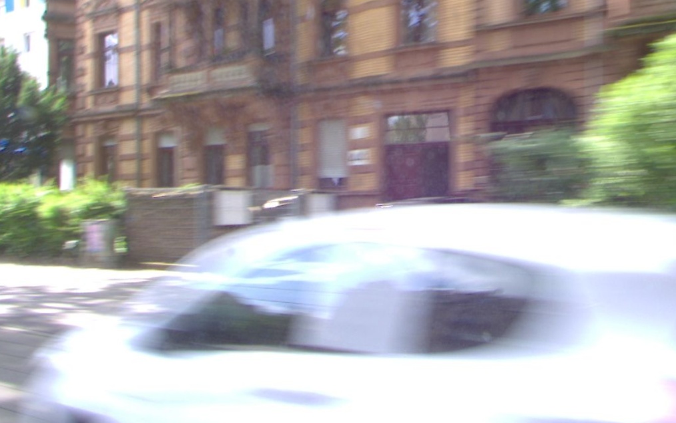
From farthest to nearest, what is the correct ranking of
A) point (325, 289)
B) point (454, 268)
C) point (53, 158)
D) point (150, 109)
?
point (150, 109), point (53, 158), point (325, 289), point (454, 268)

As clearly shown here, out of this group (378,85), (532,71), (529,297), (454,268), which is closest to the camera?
(454,268)

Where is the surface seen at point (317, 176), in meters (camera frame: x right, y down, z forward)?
(-0.53, -0.99, 19.69)

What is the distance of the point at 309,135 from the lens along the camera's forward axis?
64.8 ft

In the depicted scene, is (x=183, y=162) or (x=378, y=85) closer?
(x=378, y=85)

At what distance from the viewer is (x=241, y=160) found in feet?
69.5

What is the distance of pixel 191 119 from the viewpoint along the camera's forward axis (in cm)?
2209

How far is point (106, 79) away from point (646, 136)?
21.5m

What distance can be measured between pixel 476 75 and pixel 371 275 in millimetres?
14906

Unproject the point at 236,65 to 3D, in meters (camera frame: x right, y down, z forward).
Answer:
(-2.88, -4.08, 19.78)

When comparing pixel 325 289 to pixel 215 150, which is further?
pixel 215 150

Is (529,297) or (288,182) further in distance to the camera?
(288,182)

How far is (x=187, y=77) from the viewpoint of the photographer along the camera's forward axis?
69.3 feet

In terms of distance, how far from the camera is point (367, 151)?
18.4 m

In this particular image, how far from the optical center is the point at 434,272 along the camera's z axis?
2.44 metres

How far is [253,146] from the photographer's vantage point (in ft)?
70.0

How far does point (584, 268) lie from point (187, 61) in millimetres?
21981

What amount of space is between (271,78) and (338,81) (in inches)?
80.2

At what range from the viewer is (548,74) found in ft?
49.8

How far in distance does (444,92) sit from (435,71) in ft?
1.92

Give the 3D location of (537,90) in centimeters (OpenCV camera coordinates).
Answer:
(489, -285, 1554)

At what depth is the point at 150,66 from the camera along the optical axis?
78.8 ft

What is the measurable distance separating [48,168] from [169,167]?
4002mm
